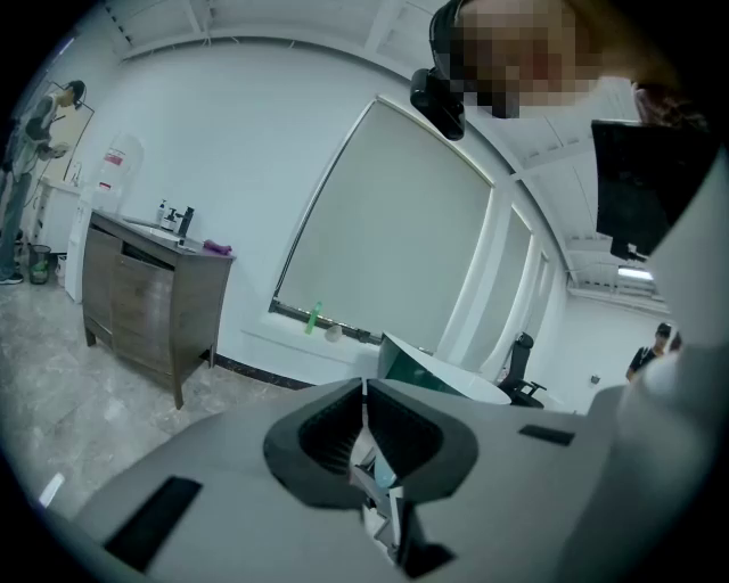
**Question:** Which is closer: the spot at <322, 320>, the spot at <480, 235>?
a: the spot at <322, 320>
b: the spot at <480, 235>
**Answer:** a

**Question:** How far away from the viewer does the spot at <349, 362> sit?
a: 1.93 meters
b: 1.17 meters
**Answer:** b

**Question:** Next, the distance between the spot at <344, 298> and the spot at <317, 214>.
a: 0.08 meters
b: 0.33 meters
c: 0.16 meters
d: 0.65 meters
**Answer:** d

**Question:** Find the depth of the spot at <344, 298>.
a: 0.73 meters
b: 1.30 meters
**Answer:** b

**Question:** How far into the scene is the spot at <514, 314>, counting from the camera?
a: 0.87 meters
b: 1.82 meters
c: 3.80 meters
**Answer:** b

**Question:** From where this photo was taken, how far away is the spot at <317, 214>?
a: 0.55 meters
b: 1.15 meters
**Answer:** b

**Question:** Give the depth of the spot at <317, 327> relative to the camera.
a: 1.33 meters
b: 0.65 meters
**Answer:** a

